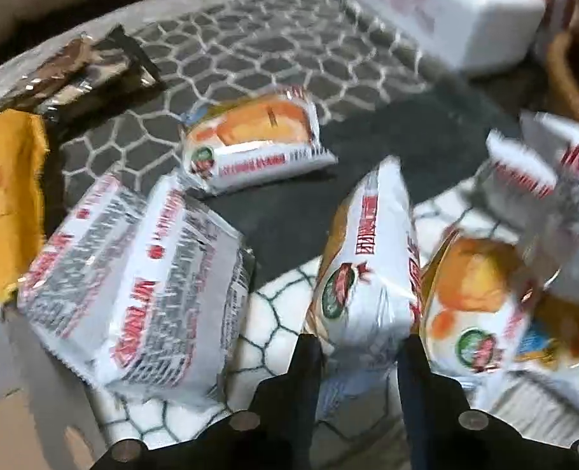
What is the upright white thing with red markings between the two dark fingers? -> It is a small packet in a shiny wrapper.
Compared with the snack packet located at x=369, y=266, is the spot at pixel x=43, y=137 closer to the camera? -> nope
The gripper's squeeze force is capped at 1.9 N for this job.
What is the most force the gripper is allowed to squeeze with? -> The squeeze force is capped at 1.9 N.
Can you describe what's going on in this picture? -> Two dark gripper fingers are at the bottom of the view, around an upright white packet with red markings. Several other shiny packets in silver, white and orange lie around it on a surface with a black-and-white pattern. A plain white object sits at the top right, and something yellow-orange is at the left edge.
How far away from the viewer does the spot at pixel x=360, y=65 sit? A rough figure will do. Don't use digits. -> three hundred fifteen millimetres
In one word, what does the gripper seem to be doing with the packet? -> Grasping
